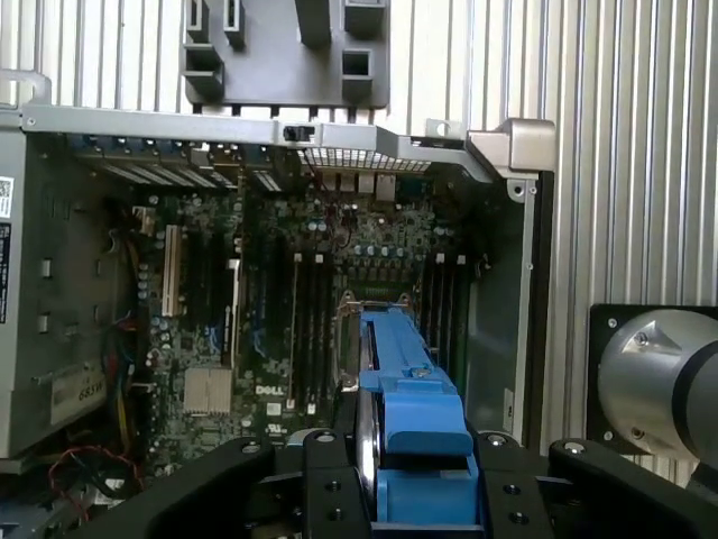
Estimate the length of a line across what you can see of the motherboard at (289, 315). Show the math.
Physical size: about 31.1 cm
Opposite edges: (149, 334), (466, 292)
Size in the image = sqrt((466 - 149)^2 + (334 - 292)^2) = 320 px
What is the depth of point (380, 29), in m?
0.45
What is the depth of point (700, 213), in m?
0.48
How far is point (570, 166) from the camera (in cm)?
46.8
